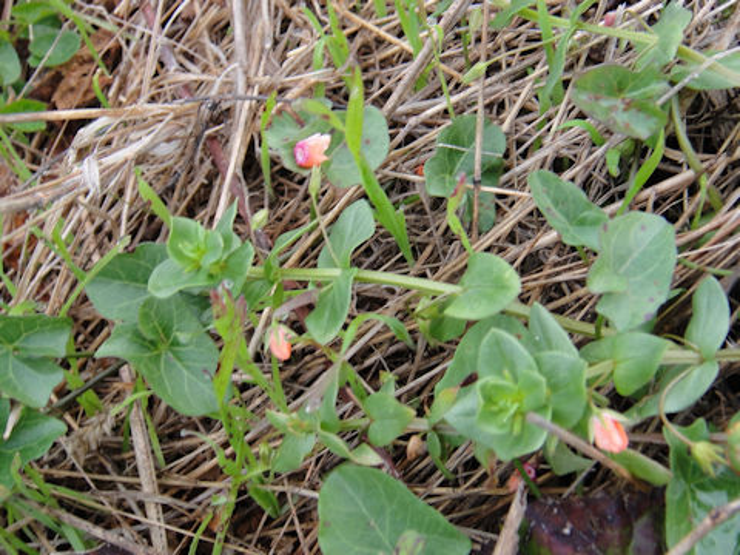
The physical length of the blade of grass at [369, 174] comes to roughly 0.038 metres.
Along the camera's viewing axis, the thin stem at [578, 444] is 0.171 metres out.
Relative to the camera, the rosette of leaves at [512, 384] sits at a depth of 0.169 metres.
For the oval green leaf at [634, 269], the width is 0.013 metres.
The oval green leaf at [634, 269] has a depth from the camera of 0.180 metres.
